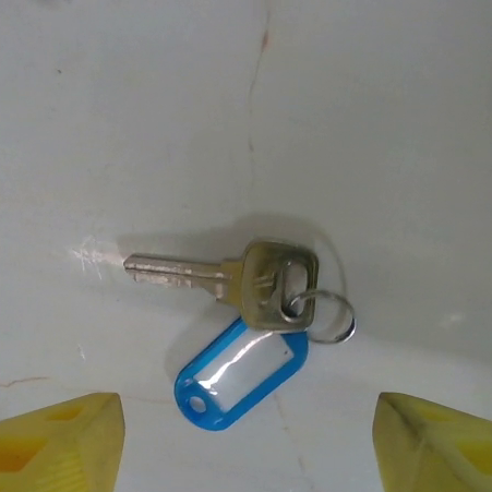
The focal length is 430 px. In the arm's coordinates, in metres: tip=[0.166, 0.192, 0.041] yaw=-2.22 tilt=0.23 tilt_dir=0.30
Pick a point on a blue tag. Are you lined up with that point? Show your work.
Blue tag: pixel (247, 362)
Spot straight below the gripper: (268, 348)
Error right in the picture ≈ -0.007 m
Error up in the picture ≈ -0.006 m
Picture right, in the arm's axes = (cos(yaw), sin(yaw)) = (cos(-2.22), sin(-2.22)) = (-0.605, -0.797)
Picture up, in the arm's axes = (-sin(yaw), cos(yaw)) = (0.797, -0.605)
Move = error right × picture right + error up × picture up = -0.007 × (-0.605, -0.797) + (-0.006) × (0.797, -0.605) = (-0.001, 0.009) m
Goal = tip + move = (0.166, 0.192) + (-0.001, 0.009) = (0.165, 0.201) m
Distance to move = √((-0.001)² + 0.009²) = 0.009 m
Lined up (within 0.02 m)? 0.009 < 0.02, so yes
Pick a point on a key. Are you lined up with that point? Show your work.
Key: pixel (251, 283)
Spot straight below the gripper: (268, 348)
Error right in the picture ≈ -0.004 m
Error up in the picture ≈ 0.021 m
Picture right, in the arm's axes = (cos(yaw), sin(yaw)) = (cos(-2.22), sin(-2.22)) = (-0.605, -0.797)
Picture up, in the arm's axes = (-sin(yaw), cos(yaw)) = (0.797, -0.605)
Move = error right × picture right + error up × picture up = -0.004 × (-0.605, -0.797) + 0.021 × (0.797, -0.605) = (0.019, -0.010) m
Goal = tip + move = (0.166, 0.192) + (0.019, -0.010) = (0.185, 0.182) m
Distance to move = √(0.019² + (-0.010)²) = 0.021 m
Lined up (within 0.02 m)? 0.021 ≥ 0.02, so no
